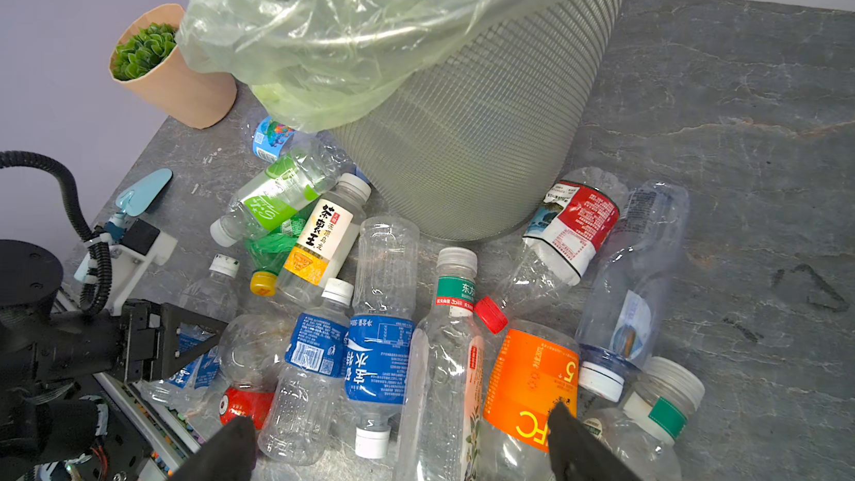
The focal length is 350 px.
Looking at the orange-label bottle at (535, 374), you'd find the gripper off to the left in this shot.
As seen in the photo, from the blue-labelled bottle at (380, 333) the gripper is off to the right.
